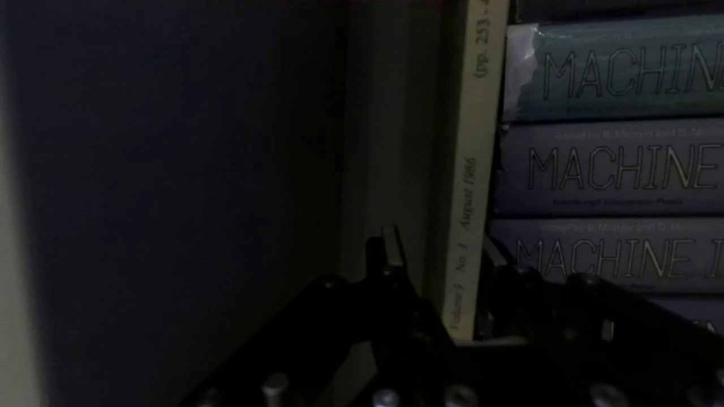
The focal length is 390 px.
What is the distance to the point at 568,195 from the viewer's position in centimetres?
17.7

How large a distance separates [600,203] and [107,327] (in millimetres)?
191

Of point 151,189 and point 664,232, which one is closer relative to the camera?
point 151,189

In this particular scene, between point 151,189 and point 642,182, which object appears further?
point 642,182

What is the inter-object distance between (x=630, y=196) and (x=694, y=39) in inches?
2.63

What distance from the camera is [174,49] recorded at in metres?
0.094

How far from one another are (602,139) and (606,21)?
0.164 ft

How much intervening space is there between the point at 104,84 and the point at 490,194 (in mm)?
159

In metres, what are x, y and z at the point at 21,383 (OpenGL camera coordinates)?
(-0.058, -0.031, -0.067)

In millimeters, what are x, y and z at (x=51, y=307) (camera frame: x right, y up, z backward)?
(-53, -18, -67)

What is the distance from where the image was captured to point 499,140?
17.8 centimetres

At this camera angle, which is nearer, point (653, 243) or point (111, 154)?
point (111, 154)

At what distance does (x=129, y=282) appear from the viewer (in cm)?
8.5

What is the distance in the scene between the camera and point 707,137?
16.4cm

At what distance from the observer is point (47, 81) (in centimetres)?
6.2

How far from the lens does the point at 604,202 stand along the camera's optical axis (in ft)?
0.578

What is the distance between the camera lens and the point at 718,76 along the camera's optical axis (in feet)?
0.520
